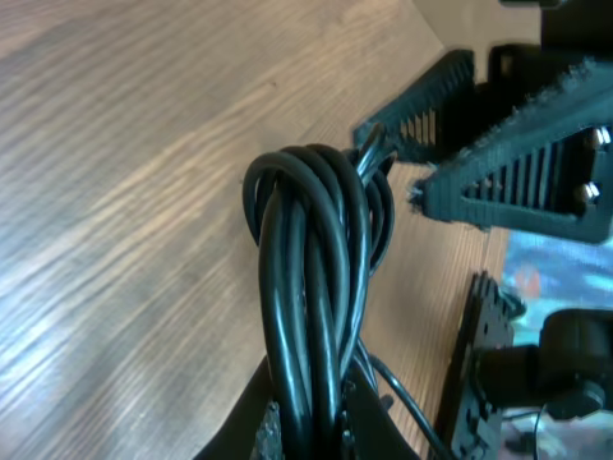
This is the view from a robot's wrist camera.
Question: Estimate depth: the point at 565,313. [inches]
Answer: 14.9 inches.

Question: Is the point at 487,358 further away from the camera than the point at 234,382? Answer yes or no.
Answer: Yes.

Question: i need the depth for the point at 78,58
[inches]
Answer: 12.5 inches.

Question: Which lies at a shorter distance from the camera: the point at 60,40 or the point at 415,128?
Answer: The point at 415,128.

Question: Range to the point at 456,286 (inches)?
Answer: 20.7 inches.

Question: Taking depth into account, what's the distance between the point at 456,286 and the point at 60,40 (inches)?
Answer: 19.0 inches.

